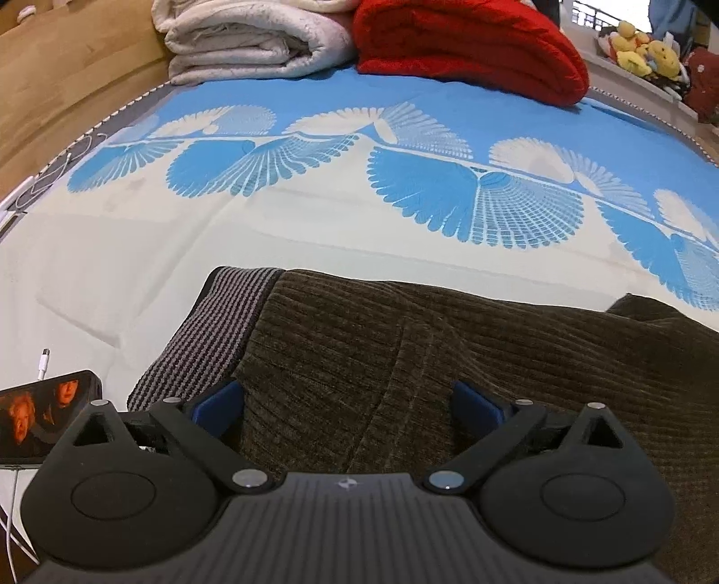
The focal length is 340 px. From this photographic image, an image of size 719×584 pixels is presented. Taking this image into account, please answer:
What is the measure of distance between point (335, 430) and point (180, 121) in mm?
648

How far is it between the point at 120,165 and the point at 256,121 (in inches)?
9.76

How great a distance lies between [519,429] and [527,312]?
147mm

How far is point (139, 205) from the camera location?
0.344m

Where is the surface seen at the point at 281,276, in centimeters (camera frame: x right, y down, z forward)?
(-3.9, -1.4, 18.5)

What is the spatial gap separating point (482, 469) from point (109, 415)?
100 mm

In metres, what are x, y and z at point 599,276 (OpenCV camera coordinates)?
(0.237, -0.023, 0.253)

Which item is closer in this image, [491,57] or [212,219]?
[212,219]

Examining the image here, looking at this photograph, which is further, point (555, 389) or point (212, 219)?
point (212, 219)

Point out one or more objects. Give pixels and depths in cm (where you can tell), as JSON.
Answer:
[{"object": "bed sheet", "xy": [179, 251], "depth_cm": 28.4}, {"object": "phone", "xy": [40, 413]}, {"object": "white cable", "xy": [44, 359]}]

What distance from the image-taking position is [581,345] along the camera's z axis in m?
0.188

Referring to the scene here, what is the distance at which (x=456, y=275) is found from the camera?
25.7 centimetres

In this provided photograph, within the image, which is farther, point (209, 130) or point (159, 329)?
point (209, 130)

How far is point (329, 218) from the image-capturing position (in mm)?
305

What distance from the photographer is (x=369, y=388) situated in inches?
6.22

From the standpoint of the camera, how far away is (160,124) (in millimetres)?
537

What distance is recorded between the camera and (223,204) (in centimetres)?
32.7

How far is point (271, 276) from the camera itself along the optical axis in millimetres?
183
